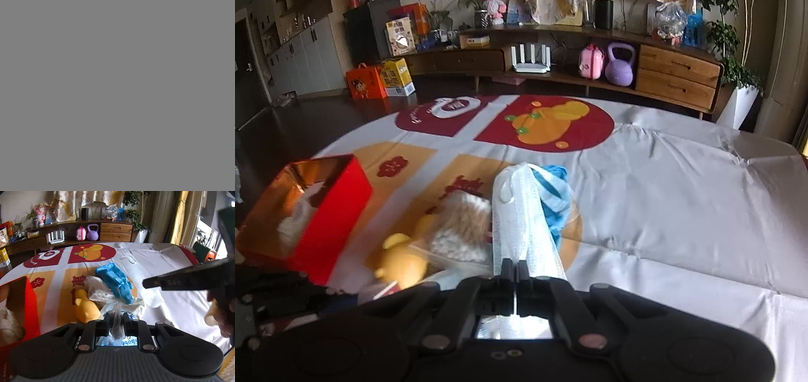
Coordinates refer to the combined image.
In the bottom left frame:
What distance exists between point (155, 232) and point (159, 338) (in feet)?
6.463

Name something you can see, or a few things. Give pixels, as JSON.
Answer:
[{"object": "crinkly clear bag", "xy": [116, 323]}]

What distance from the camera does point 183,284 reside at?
0.095 m

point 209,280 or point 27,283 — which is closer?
point 209,280

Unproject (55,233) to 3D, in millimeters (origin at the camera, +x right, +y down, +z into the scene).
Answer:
(-988, -898, 1398)

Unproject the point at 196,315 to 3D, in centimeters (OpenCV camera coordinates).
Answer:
(23.9, 7.7, 25.9)

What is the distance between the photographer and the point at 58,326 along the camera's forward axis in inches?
7.78

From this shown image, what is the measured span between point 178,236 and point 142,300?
1776mm

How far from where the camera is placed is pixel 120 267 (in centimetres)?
39.8

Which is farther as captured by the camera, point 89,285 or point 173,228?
point 173,228

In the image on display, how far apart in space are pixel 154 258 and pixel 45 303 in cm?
48.7

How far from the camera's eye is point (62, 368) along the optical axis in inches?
1.50

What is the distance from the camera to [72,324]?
0.093 meters

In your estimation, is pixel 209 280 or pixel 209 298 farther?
pixel 209 298

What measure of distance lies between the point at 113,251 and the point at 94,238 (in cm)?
121.9

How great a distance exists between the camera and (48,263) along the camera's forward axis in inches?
14.75

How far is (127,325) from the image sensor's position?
10.5 centimetres

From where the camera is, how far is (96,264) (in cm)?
39.5
